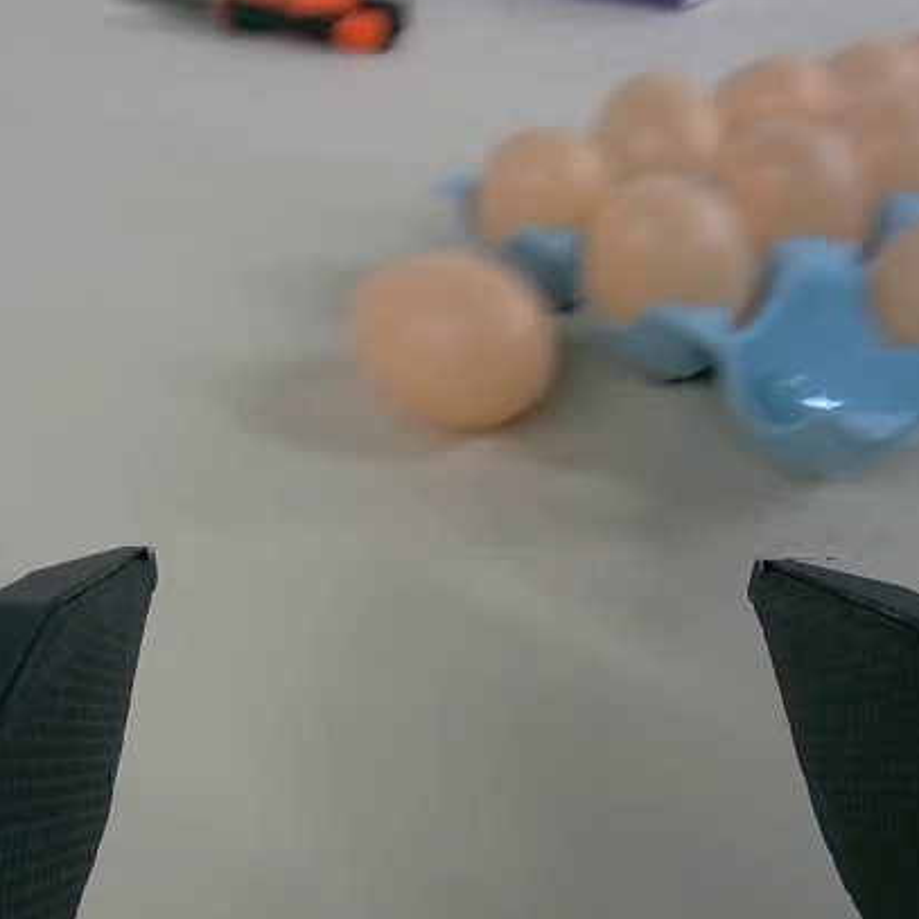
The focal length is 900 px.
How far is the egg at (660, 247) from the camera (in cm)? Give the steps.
Real span ≈ 3.9 cm
Edge pixels: (584, 254), (749, 240)
Apparent span = √((749 - 584)² + (254 - 240)²) = 166 px
Depth = focal length · real span / apparent span = 900 · 3.9 / 166 = 21.1 cm
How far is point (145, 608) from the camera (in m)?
0.100
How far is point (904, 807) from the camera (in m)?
0.073
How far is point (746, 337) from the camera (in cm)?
20.4
